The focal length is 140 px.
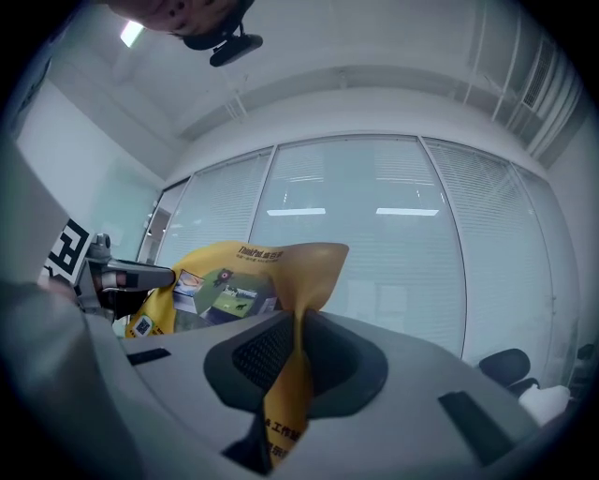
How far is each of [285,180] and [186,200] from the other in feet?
3.435

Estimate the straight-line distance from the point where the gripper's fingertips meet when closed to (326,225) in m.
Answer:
0.551

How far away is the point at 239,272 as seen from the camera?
186 mm

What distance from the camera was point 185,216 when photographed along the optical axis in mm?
1013

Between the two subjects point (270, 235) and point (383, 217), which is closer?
point (383, 217)

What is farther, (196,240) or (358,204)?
(196,240)

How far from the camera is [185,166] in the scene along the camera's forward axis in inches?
56.91

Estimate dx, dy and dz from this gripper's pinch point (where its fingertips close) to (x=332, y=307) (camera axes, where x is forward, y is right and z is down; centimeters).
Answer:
(39.7, 12.9, 20.3)

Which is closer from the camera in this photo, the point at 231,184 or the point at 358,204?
the point at 358,204

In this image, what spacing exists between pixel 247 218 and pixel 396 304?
0.829 metres

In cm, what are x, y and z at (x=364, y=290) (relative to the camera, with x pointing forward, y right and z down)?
(49.3, 24.2, 19.0)

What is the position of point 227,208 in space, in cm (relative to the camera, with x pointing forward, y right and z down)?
(86.8, -48.6, -20.9)

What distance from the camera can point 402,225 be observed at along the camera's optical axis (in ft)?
1.738

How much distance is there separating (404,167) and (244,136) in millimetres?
1432

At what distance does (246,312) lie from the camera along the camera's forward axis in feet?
0.499

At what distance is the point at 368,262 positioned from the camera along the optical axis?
525 mm

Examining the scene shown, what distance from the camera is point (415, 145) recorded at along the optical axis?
65.1cm

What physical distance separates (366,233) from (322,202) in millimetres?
258

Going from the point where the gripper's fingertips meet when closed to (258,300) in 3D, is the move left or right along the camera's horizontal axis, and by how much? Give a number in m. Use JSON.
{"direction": "left", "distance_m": 0.043}

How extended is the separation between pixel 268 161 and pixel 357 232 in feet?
2.559

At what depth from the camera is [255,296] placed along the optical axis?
161 mm

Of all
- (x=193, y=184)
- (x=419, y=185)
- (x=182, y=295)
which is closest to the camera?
(x=182, y=295)

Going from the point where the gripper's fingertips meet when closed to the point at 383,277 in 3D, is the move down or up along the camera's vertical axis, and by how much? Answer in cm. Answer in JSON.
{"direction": "down", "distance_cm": 9.2}

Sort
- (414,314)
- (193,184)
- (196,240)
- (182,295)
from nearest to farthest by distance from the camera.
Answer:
1. (182,295)
2. (414,314)
3. (196,240)
4. (193,184)

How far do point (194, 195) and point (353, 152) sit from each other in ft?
4.427

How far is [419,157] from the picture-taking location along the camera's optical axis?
0.616 meters

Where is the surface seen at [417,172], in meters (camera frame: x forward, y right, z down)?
(0.589, 0.633, -0.367)
